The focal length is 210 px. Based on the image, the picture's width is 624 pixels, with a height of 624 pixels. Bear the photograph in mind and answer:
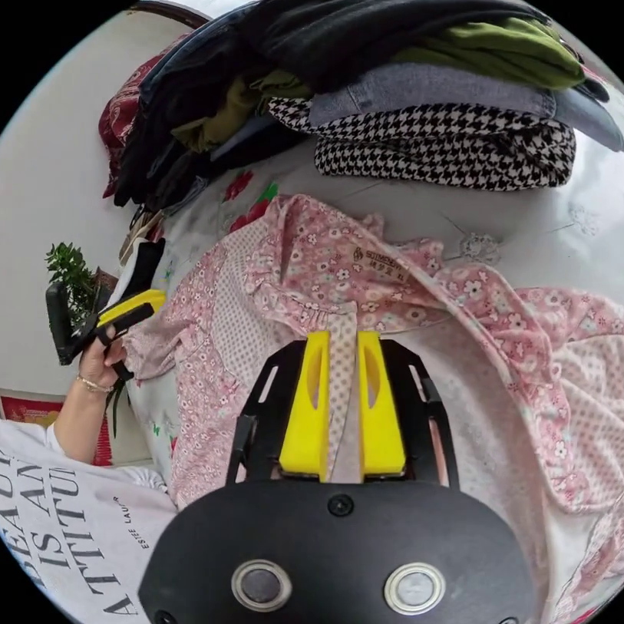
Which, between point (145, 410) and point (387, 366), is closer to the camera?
point (387, 366)

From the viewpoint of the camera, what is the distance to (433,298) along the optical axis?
0.404ft

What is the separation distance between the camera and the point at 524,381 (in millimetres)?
73

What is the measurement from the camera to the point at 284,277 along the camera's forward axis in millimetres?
192

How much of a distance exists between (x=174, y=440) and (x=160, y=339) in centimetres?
17.5

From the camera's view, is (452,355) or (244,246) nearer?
(452,355)

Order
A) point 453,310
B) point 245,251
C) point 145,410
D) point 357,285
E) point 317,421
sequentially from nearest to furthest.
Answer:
point 317,421 → point 453,310 → point 357,285 → point 245,251 → point 145,410

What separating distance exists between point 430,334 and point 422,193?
118mm

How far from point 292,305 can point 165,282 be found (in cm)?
39.4

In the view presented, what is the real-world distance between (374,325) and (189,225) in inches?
18.00

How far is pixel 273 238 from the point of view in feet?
0.653

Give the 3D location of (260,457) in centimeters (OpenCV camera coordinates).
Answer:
(-1.7, 4.5, 5.7)

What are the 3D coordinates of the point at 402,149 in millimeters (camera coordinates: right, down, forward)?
(72, -140, 145)

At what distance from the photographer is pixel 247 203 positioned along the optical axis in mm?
293

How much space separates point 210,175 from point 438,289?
0.492m

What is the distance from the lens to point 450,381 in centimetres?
11.2

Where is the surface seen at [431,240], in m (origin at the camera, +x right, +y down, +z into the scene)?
(0.081, -0.051, 0.131)

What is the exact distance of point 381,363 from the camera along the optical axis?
0.090 metres

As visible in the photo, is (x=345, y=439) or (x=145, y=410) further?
(x=145, y=410)

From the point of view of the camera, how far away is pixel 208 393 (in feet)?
0.773

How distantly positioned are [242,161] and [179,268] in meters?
0.229

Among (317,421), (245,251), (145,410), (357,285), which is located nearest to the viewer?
(317,421)

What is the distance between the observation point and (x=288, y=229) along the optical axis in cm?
19.6
